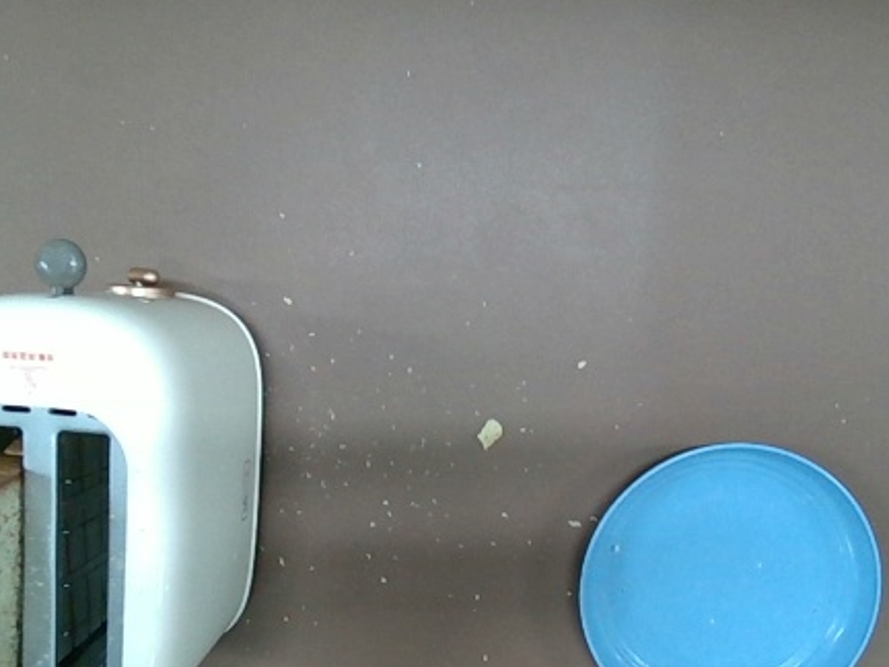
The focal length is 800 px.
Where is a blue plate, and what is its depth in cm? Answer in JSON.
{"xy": [731, 571], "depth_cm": 53.5}
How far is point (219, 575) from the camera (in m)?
0.456
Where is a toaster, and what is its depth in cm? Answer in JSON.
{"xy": [128, 388], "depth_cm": 36.5}
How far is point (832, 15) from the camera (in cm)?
49.4
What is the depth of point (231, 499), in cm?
46.4
